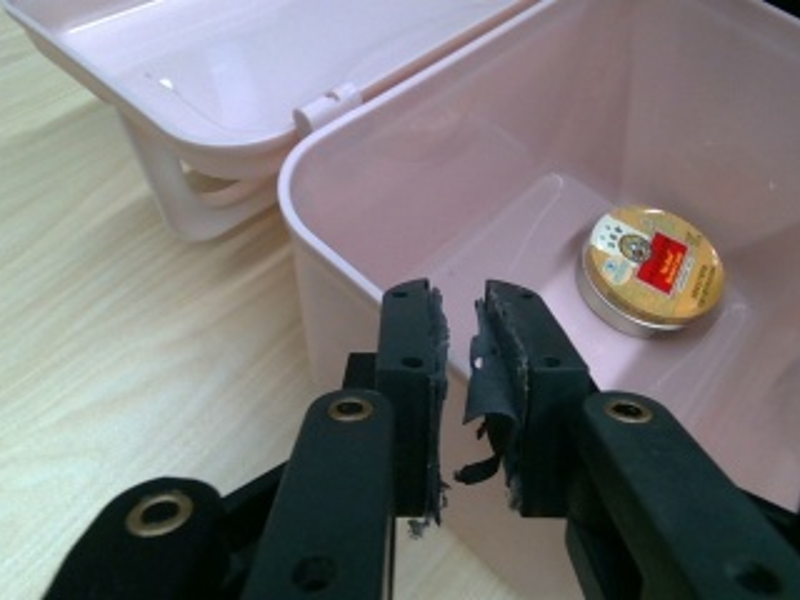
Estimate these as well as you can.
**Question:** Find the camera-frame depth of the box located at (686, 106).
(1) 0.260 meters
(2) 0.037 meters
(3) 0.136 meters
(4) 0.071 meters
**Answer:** (1) 0.260 meters

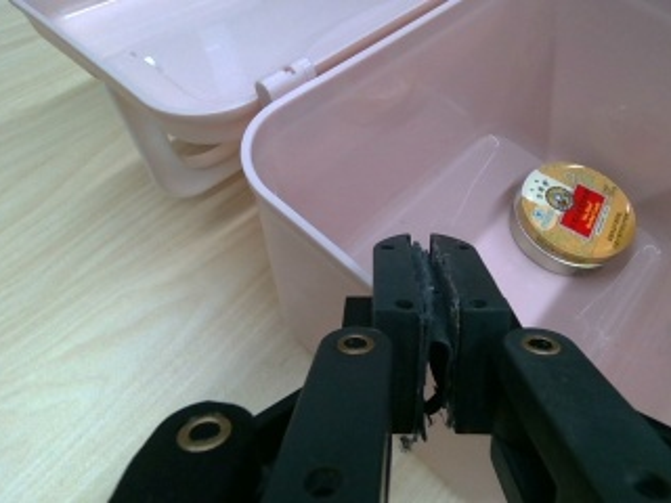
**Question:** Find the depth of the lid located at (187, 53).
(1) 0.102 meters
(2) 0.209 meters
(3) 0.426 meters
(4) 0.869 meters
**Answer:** (2) 0.209 meters

